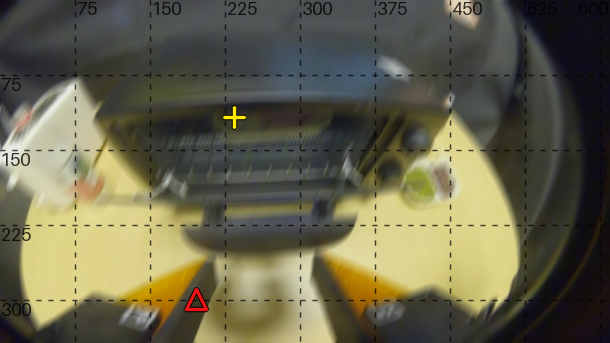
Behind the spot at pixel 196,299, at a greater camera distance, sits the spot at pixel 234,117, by 7.3 inches.
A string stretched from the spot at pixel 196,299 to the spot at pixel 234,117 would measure 10.0 inches.
